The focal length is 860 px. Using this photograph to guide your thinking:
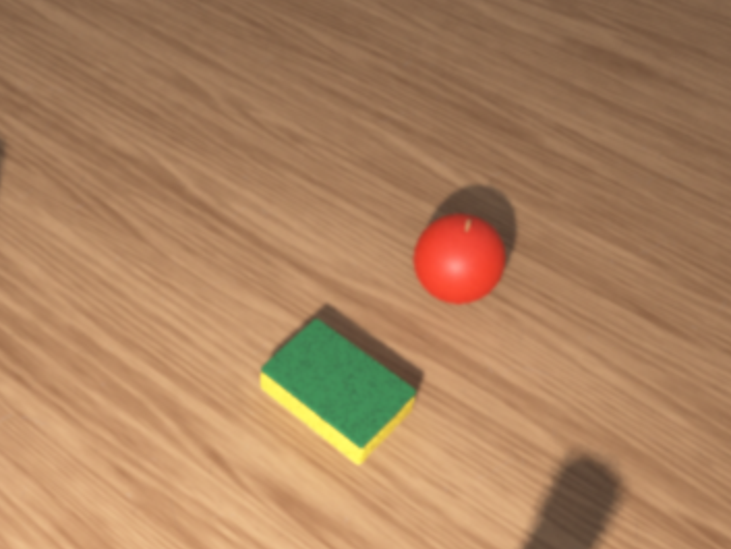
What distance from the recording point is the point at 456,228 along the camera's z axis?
2.248 feet

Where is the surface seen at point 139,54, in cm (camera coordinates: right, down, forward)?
(-23.7, -23.1, 90.4)

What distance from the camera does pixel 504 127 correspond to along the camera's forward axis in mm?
872

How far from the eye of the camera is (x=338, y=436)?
2.007 feet

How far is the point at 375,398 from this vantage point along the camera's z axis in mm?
625

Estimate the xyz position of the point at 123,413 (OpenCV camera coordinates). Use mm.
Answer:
(-181, 104, 630)

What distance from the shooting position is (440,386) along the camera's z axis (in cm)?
67.0

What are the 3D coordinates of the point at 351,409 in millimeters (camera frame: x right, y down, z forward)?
(-10, 97, 617)

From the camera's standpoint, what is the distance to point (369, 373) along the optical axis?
0.638 m

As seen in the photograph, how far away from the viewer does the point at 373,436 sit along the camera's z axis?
60.6 cm

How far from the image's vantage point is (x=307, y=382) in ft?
2.062

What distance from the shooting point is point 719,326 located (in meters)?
0.732
